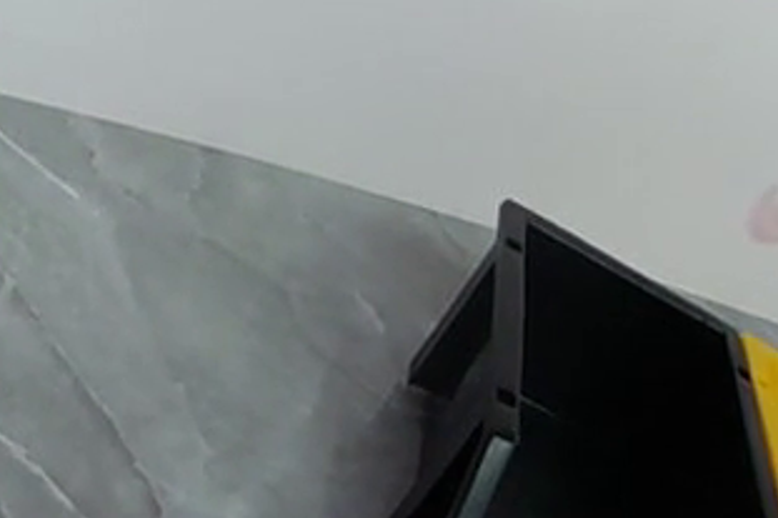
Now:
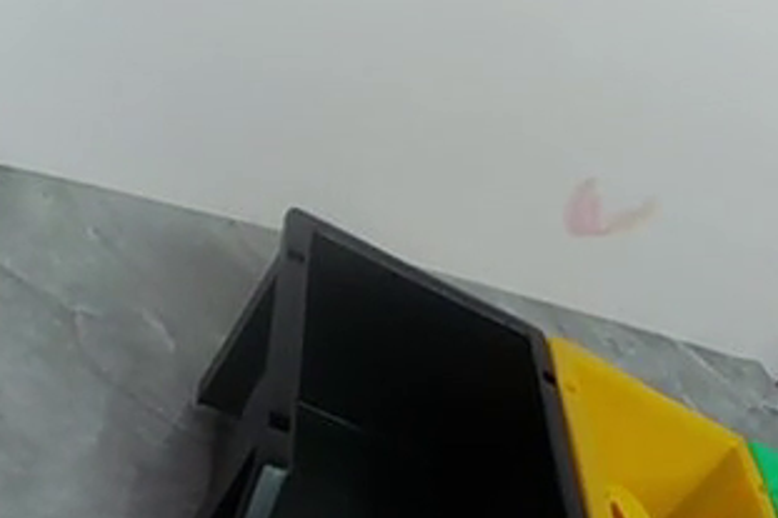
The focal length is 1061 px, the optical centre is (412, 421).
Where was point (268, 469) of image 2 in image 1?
[496, 440]
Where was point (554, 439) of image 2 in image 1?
[749, 430]
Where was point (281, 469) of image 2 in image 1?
[508, 441]
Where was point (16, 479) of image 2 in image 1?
[237, 444]
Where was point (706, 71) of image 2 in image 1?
out of view
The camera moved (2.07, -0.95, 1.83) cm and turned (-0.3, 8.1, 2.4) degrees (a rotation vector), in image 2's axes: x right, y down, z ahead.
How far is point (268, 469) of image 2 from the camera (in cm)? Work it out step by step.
Match in image 1: (496, 440)
Lens distortion: small
With the camera's turn undone = (496, 440) rotated by (0.3, -8.1, -2.4) degrees = (346, 434)
Parallax in x = 346 - 268 = 78 px
Pixels from centre = 346 - 412 = -66 px
Depth = (focal length × move right - pixels from centre × move ahead) / parallax = (1061 × 2.07 - (-66) × 1.83) / 78 = (2196.27 - (-120.78)) / 78 = 2317.05 / 78 = 29.7 cm
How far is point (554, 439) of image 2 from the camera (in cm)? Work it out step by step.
Match in image 1: (749, 430)
Lens distortion: too large to triangulate
Estimated depth ≈ 38.0 cm
